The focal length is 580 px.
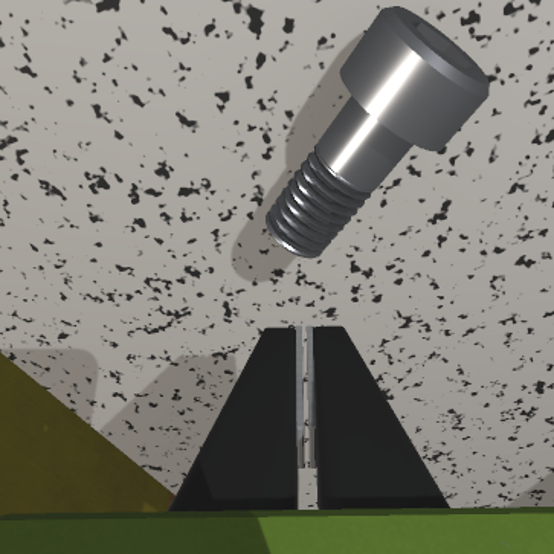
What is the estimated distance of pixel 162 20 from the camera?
14.2 centimetres

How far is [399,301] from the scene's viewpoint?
0.656 feet

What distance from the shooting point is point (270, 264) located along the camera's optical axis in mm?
191

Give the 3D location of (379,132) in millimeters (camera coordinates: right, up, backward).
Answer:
(24, 33, -132)

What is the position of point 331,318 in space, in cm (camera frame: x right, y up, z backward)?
(2.0, -1.5, -20.6)

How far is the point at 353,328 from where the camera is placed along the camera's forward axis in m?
0.210

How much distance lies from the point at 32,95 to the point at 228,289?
84 millimetres

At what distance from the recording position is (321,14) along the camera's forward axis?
0.456 feet

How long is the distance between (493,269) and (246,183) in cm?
8.6

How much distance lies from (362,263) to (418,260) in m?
0.018

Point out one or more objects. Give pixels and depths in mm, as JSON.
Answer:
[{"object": "bolt", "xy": [367, 142], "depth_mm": 134}]

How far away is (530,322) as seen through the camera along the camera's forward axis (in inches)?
8.03

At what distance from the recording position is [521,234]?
17.9cm

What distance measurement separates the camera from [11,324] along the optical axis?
21.5 centimetres
